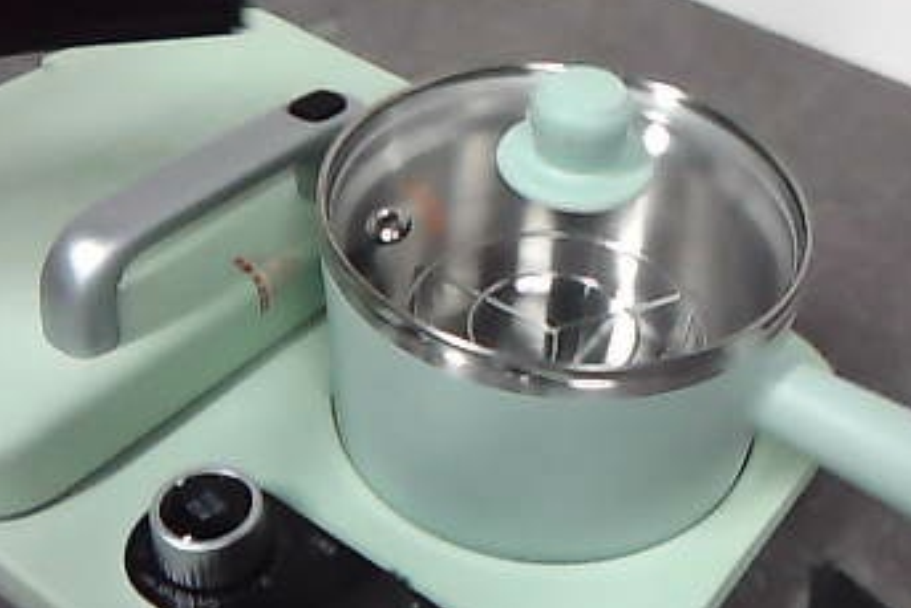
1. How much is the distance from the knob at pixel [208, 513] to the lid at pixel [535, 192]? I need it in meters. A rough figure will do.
0.14 meters
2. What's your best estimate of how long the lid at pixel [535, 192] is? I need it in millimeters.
151 millimeters
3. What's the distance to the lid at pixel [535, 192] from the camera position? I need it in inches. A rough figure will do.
14 inches
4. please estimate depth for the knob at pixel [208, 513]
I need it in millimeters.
359 millimeters
